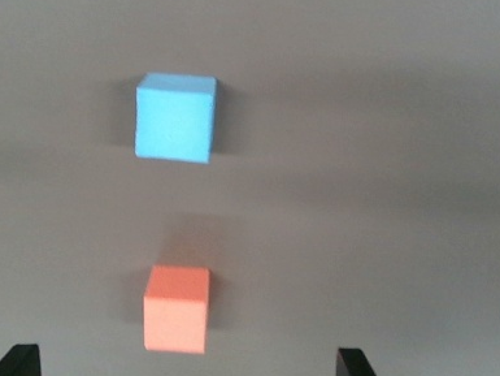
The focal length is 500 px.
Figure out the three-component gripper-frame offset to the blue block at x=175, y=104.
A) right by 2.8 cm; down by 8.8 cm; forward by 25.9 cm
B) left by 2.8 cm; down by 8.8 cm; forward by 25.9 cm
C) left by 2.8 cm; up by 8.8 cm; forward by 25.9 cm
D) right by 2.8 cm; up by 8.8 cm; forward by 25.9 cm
C
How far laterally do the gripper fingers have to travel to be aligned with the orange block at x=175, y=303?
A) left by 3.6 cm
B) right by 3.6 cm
A
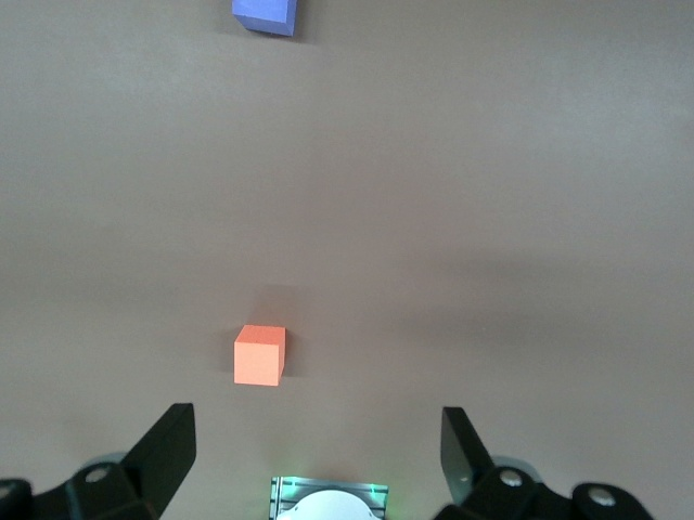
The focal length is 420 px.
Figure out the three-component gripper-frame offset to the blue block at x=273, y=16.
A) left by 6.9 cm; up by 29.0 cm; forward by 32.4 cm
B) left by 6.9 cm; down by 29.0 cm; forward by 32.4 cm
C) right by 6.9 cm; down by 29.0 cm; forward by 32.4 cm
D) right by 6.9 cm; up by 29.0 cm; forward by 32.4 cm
A
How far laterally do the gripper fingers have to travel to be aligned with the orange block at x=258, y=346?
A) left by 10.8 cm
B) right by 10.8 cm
A
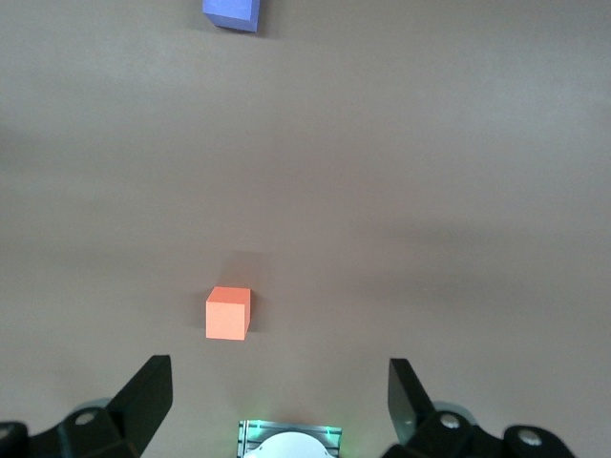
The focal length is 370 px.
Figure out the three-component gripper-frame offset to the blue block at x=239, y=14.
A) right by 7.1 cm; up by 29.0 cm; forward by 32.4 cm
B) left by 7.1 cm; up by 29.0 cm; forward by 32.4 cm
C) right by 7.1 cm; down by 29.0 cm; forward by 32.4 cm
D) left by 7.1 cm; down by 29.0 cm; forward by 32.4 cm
B
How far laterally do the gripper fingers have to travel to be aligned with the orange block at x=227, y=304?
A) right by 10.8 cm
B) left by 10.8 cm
B
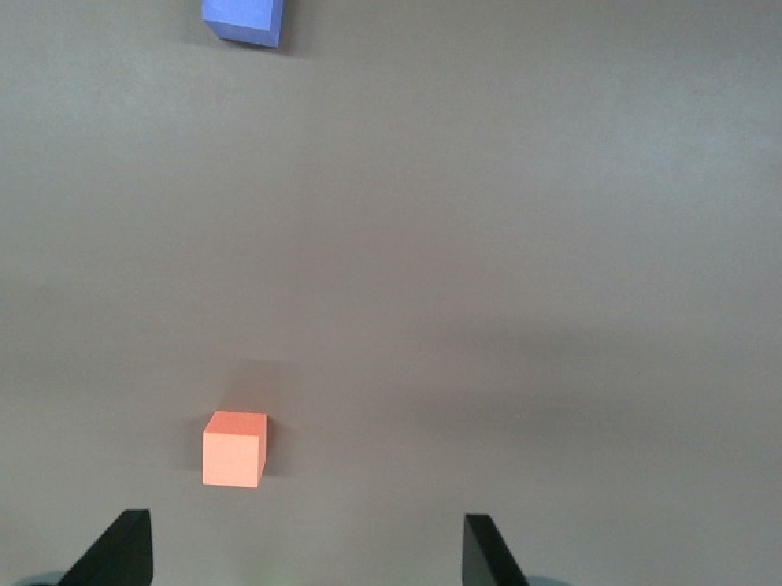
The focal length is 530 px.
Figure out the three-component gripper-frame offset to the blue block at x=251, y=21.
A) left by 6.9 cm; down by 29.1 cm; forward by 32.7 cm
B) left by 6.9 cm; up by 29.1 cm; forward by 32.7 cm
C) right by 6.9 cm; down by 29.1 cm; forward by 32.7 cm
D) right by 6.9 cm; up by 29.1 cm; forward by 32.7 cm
B
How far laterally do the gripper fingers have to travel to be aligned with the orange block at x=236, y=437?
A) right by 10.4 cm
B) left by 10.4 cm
B
